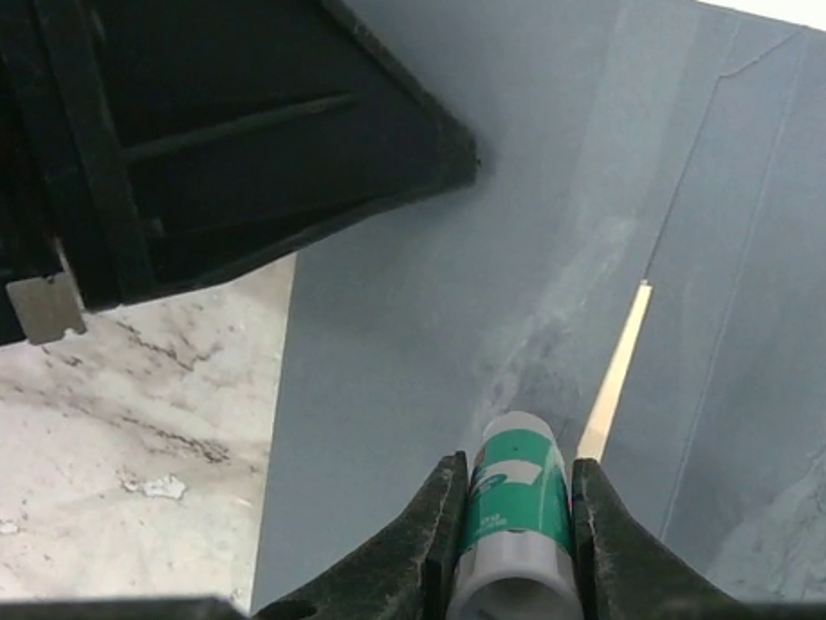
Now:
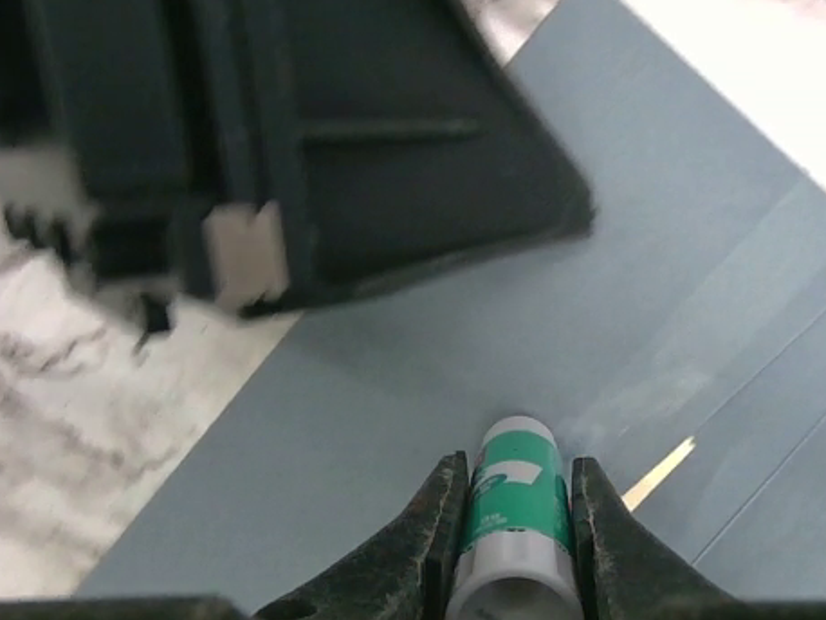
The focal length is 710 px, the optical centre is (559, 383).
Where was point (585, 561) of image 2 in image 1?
on the gripper
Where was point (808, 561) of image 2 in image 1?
[795, 449]
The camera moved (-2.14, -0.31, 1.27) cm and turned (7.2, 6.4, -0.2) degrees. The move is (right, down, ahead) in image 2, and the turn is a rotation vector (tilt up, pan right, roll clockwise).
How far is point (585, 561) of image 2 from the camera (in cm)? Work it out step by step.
Match in image 1: it moves with the camera, so can't triangulate
Estimated depth ≈ 10.3 cm
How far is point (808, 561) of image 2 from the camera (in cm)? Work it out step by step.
Match in image 1: (795, 449)
Lens distortion: small
Without the rotation = (795, 449) rotated by (-7.2, -6.4, 0.2) degrees = (713, 538)
Disparity in x = 713 − 808 = -95 px
Pixels from centre = 713 − 559 = 154 px
Depth = (focal length × move right − pixels from centre × move ahead) / disparity = (710 × (-2.14) − 154 × 1.27) / (-95) = (-1519.4 − 195.58) / (-95) = -1714.98 / (-95) = 18.1 cm
